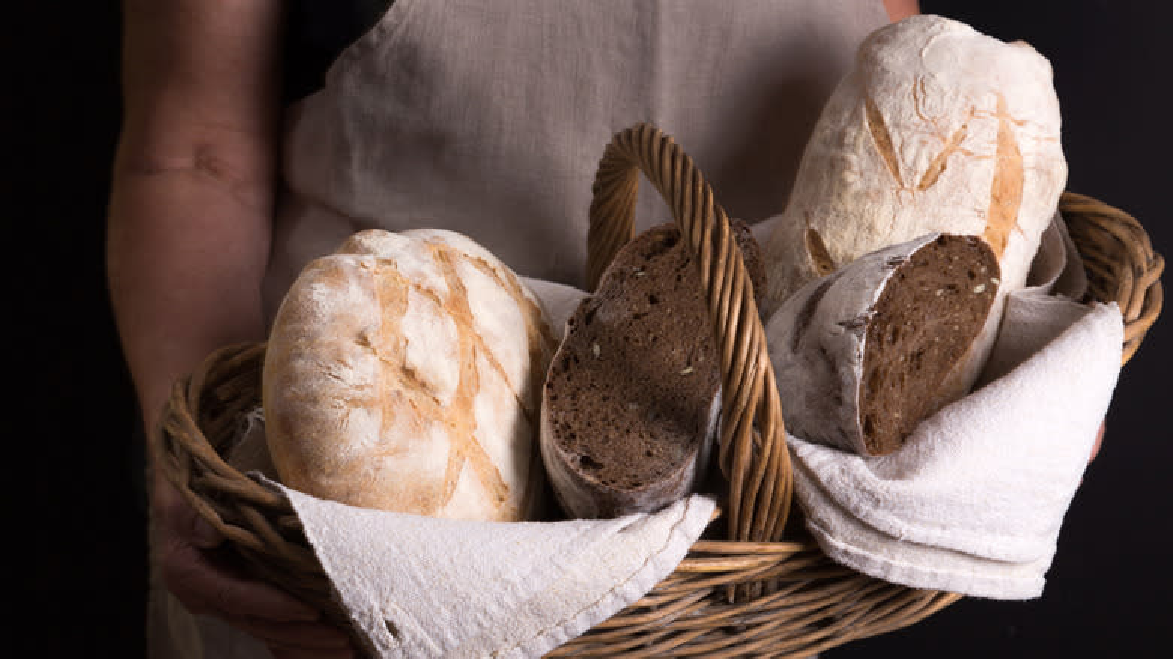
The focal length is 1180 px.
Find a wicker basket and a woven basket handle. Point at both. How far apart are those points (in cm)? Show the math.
Wicker basket: pixel (754, 456), depth ≈ 53.6 cm
Woven basket handle: pixel (725, 310), depth ≈ 51.0 cm
Offset across the image ≈ 6.8 cm
Depth offset = 53.6 − 51.0 = 2.6 cm
Straight-line distance = √(offset across the image² + depth offset²) = √(6.8² + 2.6²) = 7.3 cm
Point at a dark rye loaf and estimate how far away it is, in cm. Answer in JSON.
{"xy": [636, 381], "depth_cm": 60.3}
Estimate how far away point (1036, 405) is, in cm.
56.9
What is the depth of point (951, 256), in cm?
60.2
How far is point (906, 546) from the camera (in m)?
0.542
